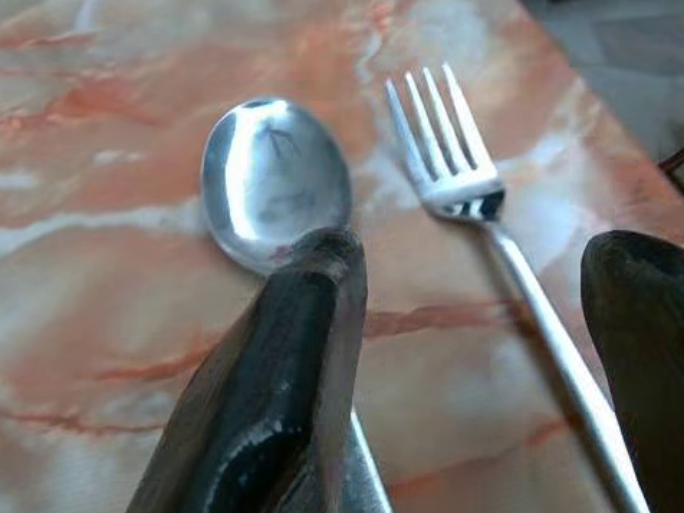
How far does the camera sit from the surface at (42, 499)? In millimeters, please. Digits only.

125

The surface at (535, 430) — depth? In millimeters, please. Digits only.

117

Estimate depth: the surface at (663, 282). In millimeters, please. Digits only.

70

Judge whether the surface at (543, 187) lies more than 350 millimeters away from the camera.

no

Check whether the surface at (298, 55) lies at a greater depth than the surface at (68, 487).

yes

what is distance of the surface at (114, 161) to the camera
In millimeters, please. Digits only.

202

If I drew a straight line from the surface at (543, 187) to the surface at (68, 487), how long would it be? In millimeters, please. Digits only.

139

